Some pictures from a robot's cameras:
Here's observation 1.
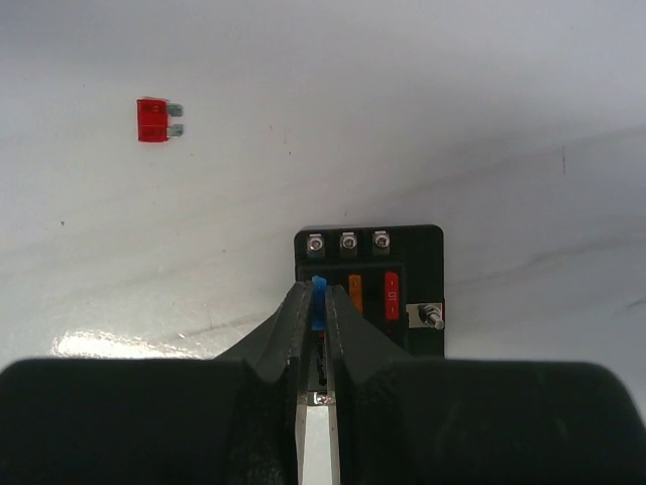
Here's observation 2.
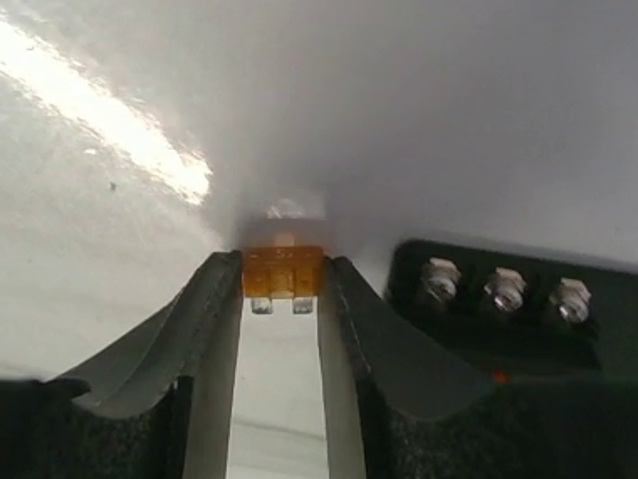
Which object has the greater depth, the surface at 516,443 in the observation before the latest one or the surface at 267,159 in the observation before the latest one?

the surface at 267,159 in the observation before the latest one

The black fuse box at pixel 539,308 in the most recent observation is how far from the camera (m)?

0.153 meters

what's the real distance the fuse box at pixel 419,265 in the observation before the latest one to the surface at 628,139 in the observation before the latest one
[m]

0.120 meters

